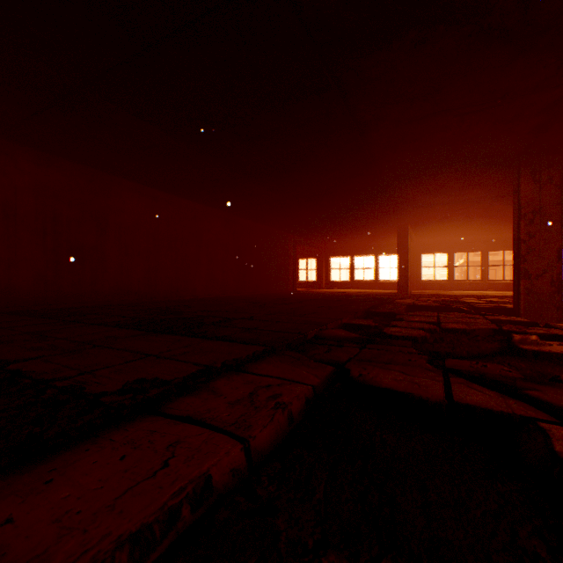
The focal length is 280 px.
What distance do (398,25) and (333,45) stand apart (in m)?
0.56

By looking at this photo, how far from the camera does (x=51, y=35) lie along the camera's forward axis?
2502 millimetres

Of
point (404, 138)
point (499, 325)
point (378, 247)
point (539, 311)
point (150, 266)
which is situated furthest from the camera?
point (378, 247)

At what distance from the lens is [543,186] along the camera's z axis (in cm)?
495

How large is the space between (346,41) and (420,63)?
0.86 m

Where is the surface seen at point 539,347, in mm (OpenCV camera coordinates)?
(2121, 546, 2312)

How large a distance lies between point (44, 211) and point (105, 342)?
13.5 feet

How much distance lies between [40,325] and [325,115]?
13.6 ft

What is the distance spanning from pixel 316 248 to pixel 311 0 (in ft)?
45.6

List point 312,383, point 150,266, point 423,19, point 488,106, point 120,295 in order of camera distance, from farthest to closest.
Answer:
point 150,266 > point 120,295 > point 488,106 > point 423,19 > point 312,383

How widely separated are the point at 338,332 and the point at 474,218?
9.69 meters

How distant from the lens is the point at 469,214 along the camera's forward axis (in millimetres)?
9094

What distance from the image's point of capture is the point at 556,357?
2180 mm

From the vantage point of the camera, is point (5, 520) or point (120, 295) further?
point (120, 295)

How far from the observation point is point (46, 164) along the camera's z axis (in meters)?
4.79

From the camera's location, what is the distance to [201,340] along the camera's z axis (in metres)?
2.20

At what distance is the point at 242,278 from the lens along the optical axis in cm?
974

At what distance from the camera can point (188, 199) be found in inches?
295

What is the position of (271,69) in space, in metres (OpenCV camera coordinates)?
(-0.10, -2.18, 2.89)

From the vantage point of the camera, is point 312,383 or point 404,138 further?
point 404,138

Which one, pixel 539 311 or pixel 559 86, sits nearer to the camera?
pixel 559 86

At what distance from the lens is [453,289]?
46.0ft

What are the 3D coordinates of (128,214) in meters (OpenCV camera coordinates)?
(-3.31, -1.46, 6.10)
